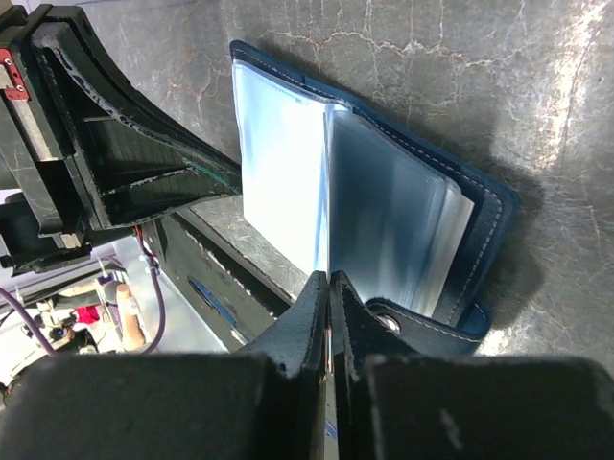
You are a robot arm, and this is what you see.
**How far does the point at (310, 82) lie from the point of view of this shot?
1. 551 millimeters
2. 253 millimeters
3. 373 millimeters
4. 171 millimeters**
4

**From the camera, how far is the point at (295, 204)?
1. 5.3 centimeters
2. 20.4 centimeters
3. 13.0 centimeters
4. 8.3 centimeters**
2

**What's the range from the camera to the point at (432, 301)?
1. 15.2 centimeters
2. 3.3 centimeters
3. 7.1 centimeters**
1

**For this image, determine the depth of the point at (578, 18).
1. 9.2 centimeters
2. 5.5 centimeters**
1

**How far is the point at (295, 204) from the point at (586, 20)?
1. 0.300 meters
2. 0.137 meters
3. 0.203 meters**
2

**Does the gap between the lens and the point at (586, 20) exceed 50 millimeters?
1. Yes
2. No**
1

